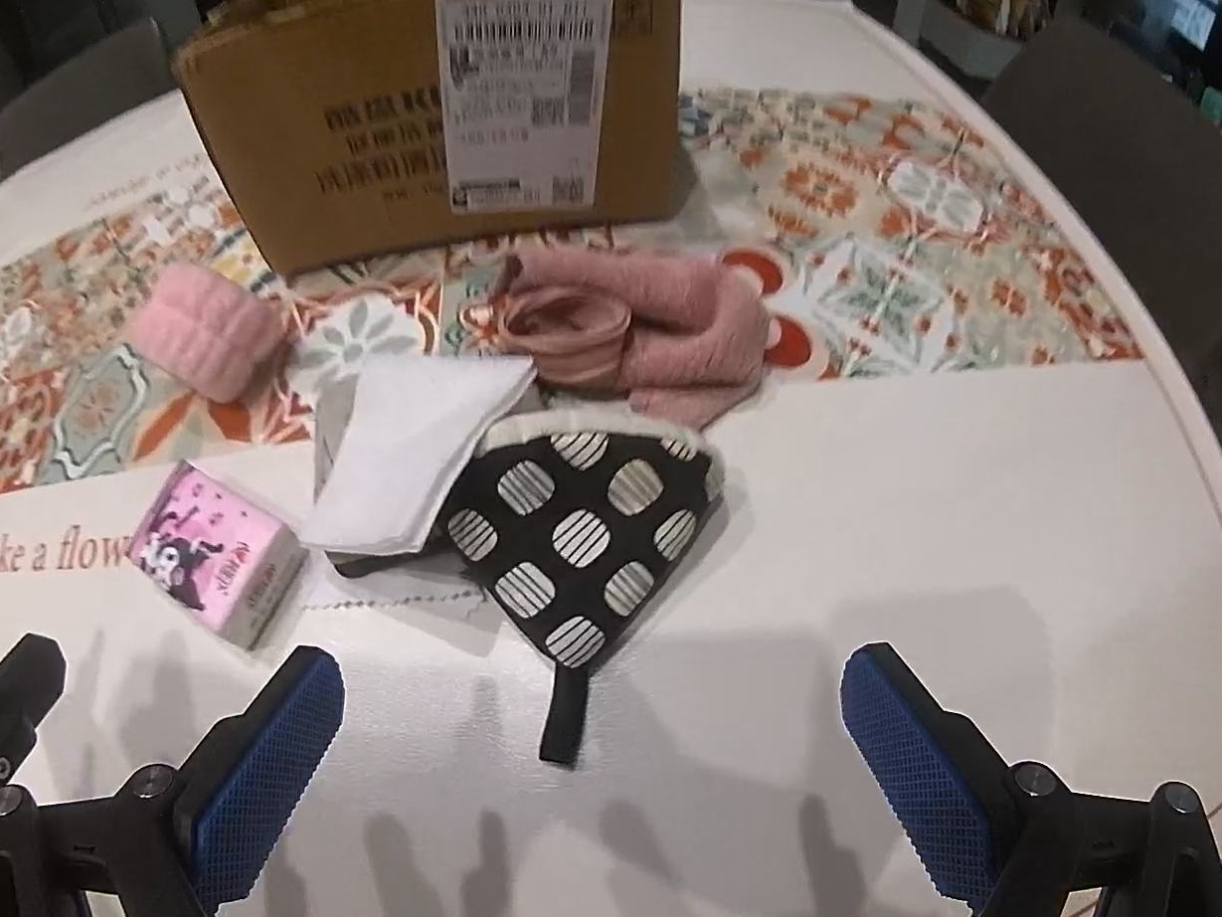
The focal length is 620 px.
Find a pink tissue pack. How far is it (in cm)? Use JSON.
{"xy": [220, 555], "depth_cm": 20.3}
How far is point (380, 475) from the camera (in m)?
0.199
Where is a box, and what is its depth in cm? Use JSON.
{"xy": [490, 79], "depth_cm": 23.0}
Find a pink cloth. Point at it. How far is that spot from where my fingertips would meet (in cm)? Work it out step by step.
Where the fingertips would meet: pixel (595, 639), depth: about 12.9 cm
Pink cloth: pixel (667, 330), depth: about 25.3 cm
Ahead = object depth - fingertip depth = 25.3 - 12.9 = 12.4 cm
Right of the fingertips: about 3.1 cm
Down from the fingertips: about -9.5 cm
Distance = sqrt(ahead^2 + right^2 + down^2) = sqrt(12.4^2 + 3.1^2 + (-9.5)^2) = 15.9 cm
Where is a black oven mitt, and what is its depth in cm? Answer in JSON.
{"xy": [573, 514], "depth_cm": 19.8}
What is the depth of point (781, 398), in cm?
25.8
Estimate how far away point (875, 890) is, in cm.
16.1
